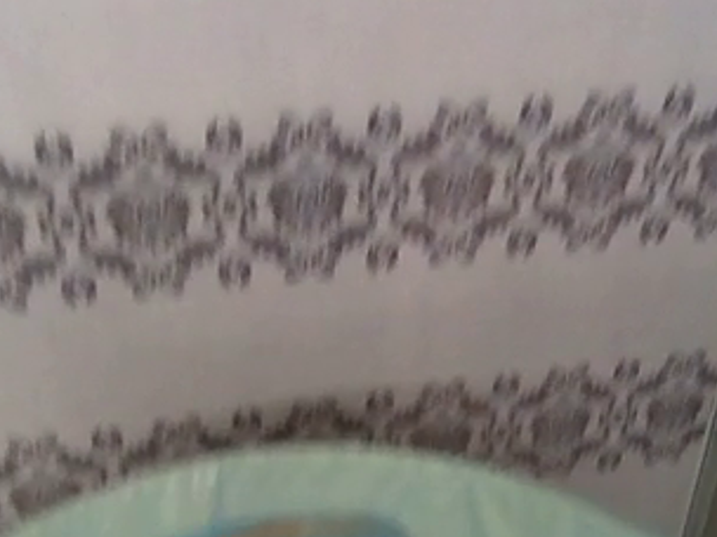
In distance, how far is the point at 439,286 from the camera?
39.1 cm

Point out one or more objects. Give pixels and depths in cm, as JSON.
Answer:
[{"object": "patterned wall", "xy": [201, 213], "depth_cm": 35.1}]

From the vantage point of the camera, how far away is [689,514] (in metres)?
0.495

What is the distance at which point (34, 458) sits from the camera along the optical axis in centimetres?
39.3

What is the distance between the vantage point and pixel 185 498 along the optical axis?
287 millimetres

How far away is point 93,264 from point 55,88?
70 mm

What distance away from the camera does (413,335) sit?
40.1 cm

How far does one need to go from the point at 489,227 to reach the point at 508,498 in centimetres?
13.1

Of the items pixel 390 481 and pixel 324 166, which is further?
pixel 324 166

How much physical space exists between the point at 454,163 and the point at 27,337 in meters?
0.180

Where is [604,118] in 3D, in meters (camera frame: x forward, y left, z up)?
(0.365, -0.097, 0.059)

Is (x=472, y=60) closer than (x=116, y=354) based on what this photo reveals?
Yes

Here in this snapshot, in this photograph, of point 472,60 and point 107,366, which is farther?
point 107,366

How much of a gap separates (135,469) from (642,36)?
0.909 feet

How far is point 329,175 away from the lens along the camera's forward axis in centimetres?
35.4

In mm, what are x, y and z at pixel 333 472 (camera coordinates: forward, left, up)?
(297, 8, -65)

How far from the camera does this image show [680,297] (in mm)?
421

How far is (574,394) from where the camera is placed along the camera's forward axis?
1.441 feet
